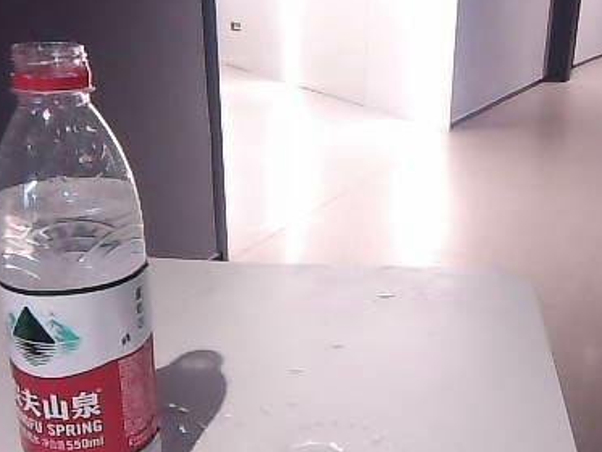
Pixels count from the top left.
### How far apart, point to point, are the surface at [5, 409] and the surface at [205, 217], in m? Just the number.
2.411

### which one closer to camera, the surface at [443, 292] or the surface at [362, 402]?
surface at [362, 402]

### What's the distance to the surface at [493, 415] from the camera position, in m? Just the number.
0.457

